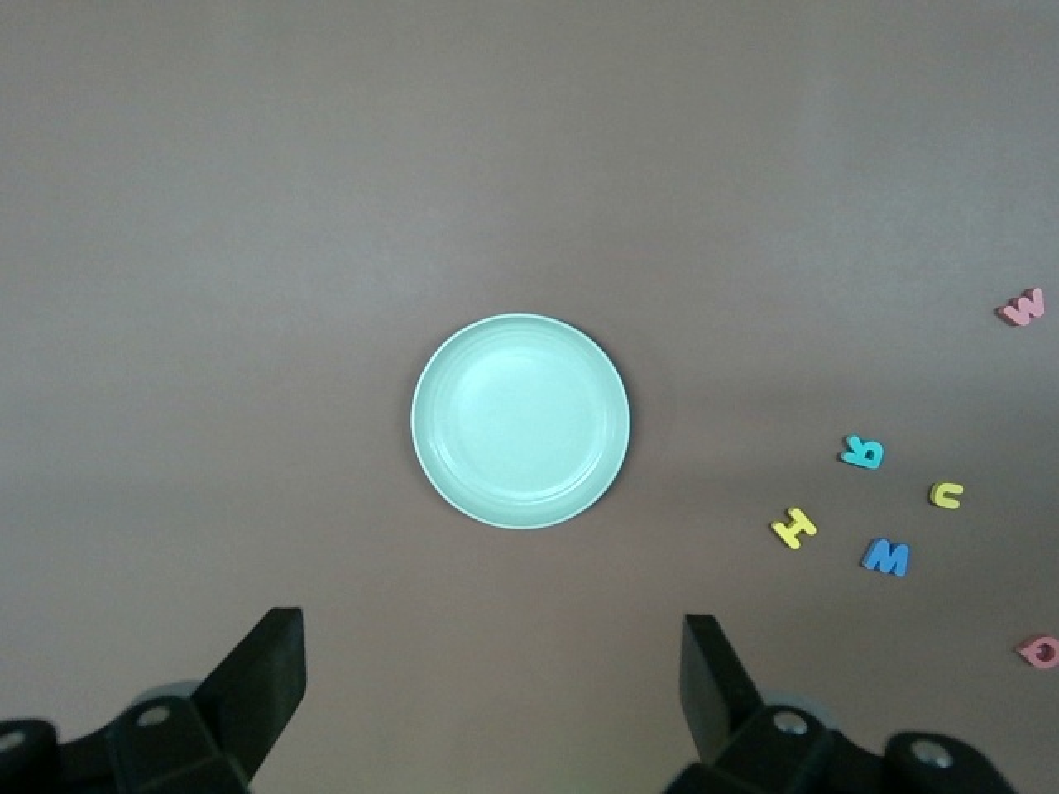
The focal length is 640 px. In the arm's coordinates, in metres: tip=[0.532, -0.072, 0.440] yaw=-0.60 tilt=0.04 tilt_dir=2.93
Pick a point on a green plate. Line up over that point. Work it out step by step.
Green plate: at (520, 404)
Spot straight below the gripper: (543, 421)
Gap right in the image ≈ -0.022 m
Gap up in the image ≈ 0.016 m
Image right, in the arm's axes = (cos(yaw), sin(yaw)) = (cos(-0.60), sin(-0.60)) = (0.825, -0.565)
Image up, in the arm's axes = (-sin(yaw), cos(yaw)) = (0.565, 0.825)
Move = gap right × image right + gap up × image up = -0.022 × (0.825, -0.565) + 0.016 × (0.565, 0.825) = (-0.009, 0.026) m
Target = tip + move = (0.532, -0.072) + (-0.009, 0.026) = (0.523, -0.046) m
Length of the move = √((-0.009)² + 0.026²) = 0.028 m
Lined up before moving (within 0.02 m)? 0.028 ≥ 0.02, so no
